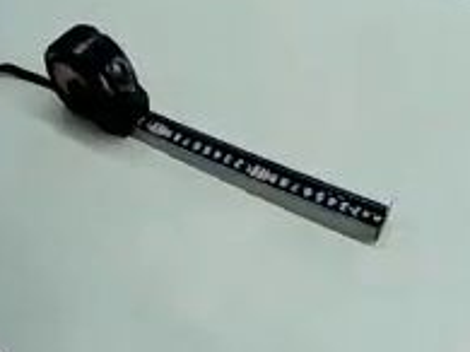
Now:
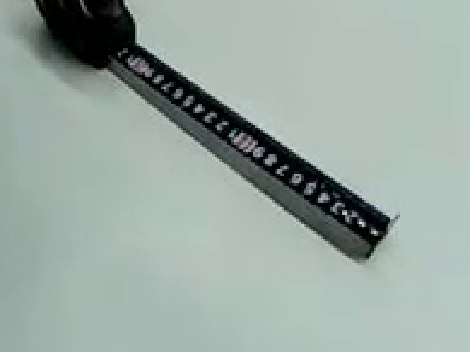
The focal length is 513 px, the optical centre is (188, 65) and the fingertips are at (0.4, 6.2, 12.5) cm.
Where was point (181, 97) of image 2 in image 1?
[201, 148]
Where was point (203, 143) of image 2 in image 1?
[226, 180]
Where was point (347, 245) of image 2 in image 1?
[357, 233]
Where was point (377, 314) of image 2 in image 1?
[393, 281]
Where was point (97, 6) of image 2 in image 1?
[118, 84]
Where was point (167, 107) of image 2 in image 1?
[189, 157]
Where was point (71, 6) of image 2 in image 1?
[95, 87]
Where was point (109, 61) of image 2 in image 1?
[132, 129]
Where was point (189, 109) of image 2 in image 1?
[209, 156]
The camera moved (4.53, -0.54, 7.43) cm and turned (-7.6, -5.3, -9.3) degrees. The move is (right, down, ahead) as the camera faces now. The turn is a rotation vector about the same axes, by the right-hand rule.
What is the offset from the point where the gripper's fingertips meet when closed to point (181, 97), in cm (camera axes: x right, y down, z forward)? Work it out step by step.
Same point in image 1: (201, 148)
Lens distortion: small
Corrected for the turn = (201, 148) rotated by (7.6, 5.3, 9.3) degrees = (240, 85)
Disparity in x = 240 - 181 = 59 px
Pixels from centre = 240 - 188 = 52 px
Depth = (focal length * move right - pixels from centre * move ahead) / disparity = (513 * 4.53 - 52 * 7.43) / 59 = (2323.89 - 386.36) / 59 = 1937.53 / 59 = 32.8 cm
Right of the camera = (x - centre x) * depth / focal length = (181 - 188) * 32.8 / 513 = -0.4 cm
Down from the camera = (y - centre y) * depth / focal length = (97 - 65) * 32.8 / 513 = 2.0 cm
From the fingertips = (right, down, depth) - fingertips = (-0.4, 2.0, 32.8) - (0.4, 6.2, 12.5) = (-0.8, -4.2, 20.3) cm
Would the fingertips close on that exact spot? no
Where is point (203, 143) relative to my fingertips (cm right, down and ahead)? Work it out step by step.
Same point in image 1: (226, 180)
Lens distortion: small
Corrected for the turn = (226, 180) rotated by (7.6, 5.3, 9.3) degrees = (259, 120)
Disparity in x = 259 - 203 = 56 px
Pixels from centre = 259 - 188 = 71 px
Depth = (focal length * move right - pixels from centre * move ahead) / disparity = (513 * 4.53 - 71 * 7.43) / 56 = (2323.89 - 527.53) / 56 = 1796.36 / 56 = 32.1 cm
Right of the camera = (x - centre x) * depth / focal length = (203 - 188) * 32.1 / 513 = 0.9 cm
Down from the camera = (y - centre y) * depth / focal length = (143 - 65) * 32.1 / 513 = 4.9 cm
From the fingertips = (right, down, depth) - fingertips = (0.9, 4.9, 32.1) - (0.4, 6.2, 12.5) = (0.5, -1.3, 19.6) cm
Would the fingertips close on that exact spot? no
